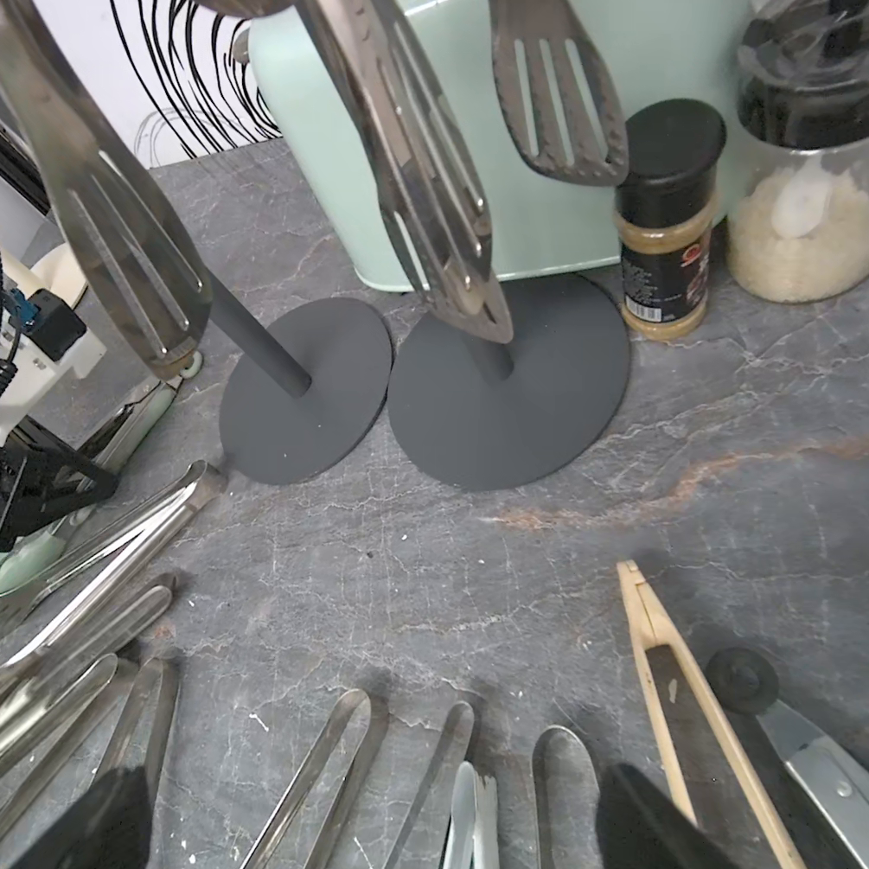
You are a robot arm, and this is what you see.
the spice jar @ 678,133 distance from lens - 22.2 centimeters
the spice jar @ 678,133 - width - 3.9 centimeters
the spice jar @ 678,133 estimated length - 10.4 centimeters
